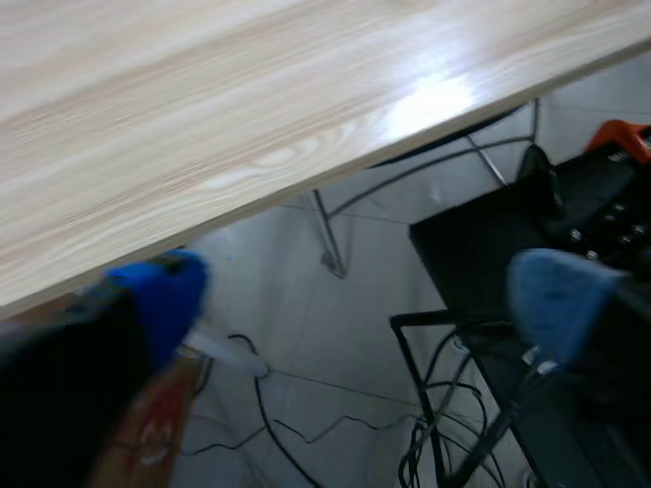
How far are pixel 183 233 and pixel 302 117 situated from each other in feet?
0.438

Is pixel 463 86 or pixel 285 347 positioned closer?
pixel 463 86

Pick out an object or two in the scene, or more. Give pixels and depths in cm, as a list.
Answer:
- light tiled floor (305, 264): 107.7 cm

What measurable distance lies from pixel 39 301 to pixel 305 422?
730 millimetres

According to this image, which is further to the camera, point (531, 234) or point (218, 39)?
point (531, 234)

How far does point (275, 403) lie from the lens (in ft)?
3.100

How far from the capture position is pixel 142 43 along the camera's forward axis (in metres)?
0.403

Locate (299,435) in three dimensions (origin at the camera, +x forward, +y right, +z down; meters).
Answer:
(0.909, -0.065, 0.420)

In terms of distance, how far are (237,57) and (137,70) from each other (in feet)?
0.334

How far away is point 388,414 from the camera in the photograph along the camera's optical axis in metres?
0.897

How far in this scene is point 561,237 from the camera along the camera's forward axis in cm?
48.0

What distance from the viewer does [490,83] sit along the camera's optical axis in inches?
12.31

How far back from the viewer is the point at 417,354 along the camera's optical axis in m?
0.936

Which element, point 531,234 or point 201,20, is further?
point 531,234

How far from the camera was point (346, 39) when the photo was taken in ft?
1.178

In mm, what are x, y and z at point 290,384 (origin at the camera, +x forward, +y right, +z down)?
(957, -90, 319)

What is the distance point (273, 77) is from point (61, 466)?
34.2 cm

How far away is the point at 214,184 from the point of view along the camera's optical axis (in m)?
0.314
